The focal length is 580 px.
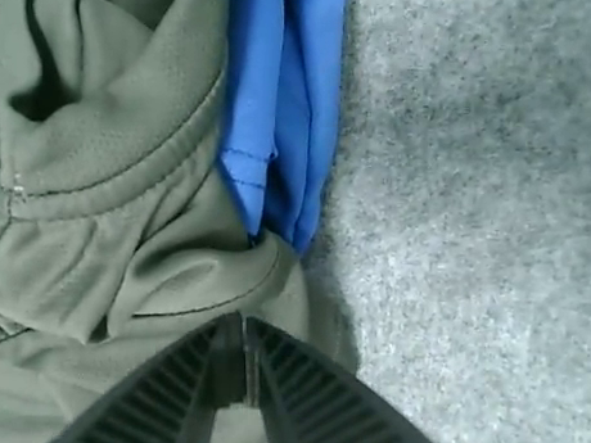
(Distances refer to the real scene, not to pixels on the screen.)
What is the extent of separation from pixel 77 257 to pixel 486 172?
124 millimetres

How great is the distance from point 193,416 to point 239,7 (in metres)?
0.096

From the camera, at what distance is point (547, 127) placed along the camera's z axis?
17.9cm

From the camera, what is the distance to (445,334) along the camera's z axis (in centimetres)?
19.3

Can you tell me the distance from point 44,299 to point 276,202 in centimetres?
6.8

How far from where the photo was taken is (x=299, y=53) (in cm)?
16.3

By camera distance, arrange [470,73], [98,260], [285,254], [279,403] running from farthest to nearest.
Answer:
[470,73] → [285,254] → [98,260] → [279,403]

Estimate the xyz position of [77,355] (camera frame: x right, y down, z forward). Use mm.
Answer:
(-60, 37, 159)

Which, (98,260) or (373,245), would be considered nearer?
(98,260)

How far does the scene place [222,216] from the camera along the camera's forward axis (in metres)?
0.137

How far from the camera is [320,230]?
196mm

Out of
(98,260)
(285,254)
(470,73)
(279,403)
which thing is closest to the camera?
(279,403)

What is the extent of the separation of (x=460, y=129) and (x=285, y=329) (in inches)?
3.25

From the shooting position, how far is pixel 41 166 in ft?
0.385

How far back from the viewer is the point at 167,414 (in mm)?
97

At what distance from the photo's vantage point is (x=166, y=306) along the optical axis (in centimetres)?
13.8

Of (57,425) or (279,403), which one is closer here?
(279,403)

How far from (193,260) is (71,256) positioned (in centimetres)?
2.7

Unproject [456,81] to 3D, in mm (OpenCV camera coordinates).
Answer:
(50, -43, 182)

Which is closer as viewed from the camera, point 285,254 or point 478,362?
point 285,254

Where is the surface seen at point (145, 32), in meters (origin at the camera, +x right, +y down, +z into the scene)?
(-0.034, -0.043, 0.132)

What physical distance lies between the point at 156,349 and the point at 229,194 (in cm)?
5.3

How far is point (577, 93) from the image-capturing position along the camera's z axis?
177 millimetres
